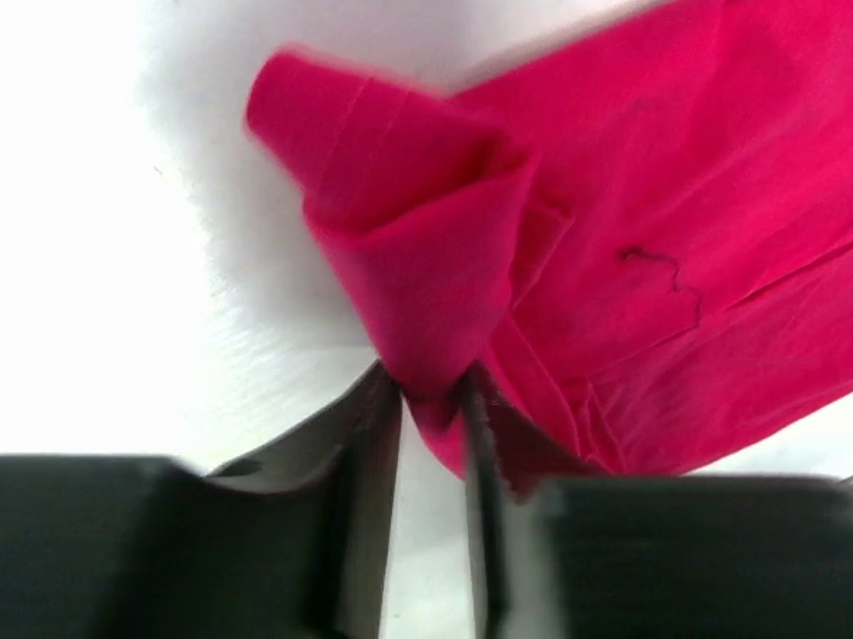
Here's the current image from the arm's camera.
<question>To grab the crimson cloth seen at (x=654, y=221), do I steer left or right?</question>
<answer>Right.</answer>
<question>Please estimate how far the crimson cloth seen at (x=654, y=221) lies ahead of the gripper tips along its pointing axis.</question>
<answer>Approximately 3.7 cm.</answer>
